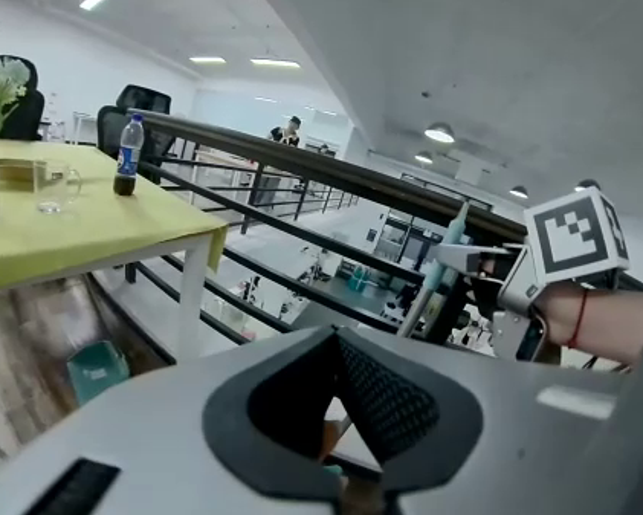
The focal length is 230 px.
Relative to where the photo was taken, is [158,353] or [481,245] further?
[158,353]

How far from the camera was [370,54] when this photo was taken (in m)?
2.367

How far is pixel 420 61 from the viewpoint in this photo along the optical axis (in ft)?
8.515

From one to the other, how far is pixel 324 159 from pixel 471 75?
396.9cm

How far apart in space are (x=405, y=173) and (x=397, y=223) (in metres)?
1.658

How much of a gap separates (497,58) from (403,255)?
20.022ft

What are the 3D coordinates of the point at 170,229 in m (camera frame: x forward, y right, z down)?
(0.483, -0.352, -0.053)

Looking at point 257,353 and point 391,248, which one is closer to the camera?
point 257,353

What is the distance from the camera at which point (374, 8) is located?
166.5 cm

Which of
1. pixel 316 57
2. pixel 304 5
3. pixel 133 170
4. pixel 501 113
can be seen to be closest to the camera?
pixel 133 170

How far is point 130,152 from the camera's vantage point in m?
0.489

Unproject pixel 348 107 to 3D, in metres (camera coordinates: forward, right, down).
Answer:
(3.385, 0.469, -2.534)

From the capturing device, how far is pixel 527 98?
246.2 centimetres

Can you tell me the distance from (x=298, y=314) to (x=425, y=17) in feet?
19.981

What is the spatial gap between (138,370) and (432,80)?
4855mm

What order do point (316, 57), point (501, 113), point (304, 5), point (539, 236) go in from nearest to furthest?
point (539, 236) → point (304, 5) → point (316, 57) → point (501, 113)

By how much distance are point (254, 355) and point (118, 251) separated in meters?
0.451

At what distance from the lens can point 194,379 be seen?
0.230ft

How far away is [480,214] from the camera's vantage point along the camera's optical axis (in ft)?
1.675

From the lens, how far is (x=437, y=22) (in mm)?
1772

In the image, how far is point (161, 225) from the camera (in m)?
0.484

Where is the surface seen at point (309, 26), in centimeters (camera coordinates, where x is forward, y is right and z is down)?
(143.3, -12.4, -203.2)

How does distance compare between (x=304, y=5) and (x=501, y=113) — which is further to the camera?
(x=501, y=113)
